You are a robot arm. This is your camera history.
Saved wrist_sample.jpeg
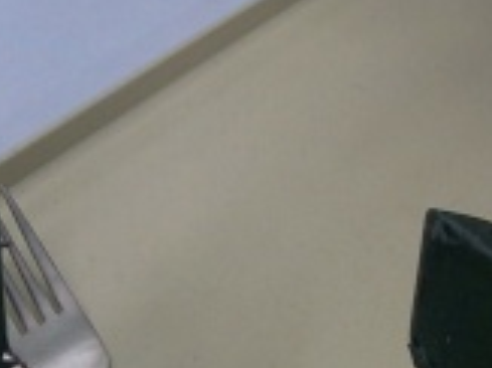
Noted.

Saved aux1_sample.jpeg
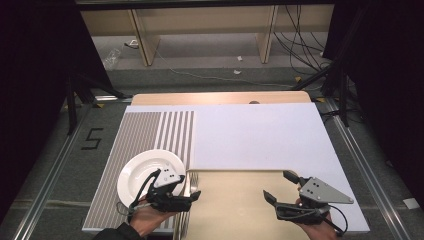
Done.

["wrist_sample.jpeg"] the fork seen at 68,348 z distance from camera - 0.18 m
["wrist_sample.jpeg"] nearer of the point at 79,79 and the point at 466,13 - the point at 79,79
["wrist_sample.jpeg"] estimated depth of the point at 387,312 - 0.21 m
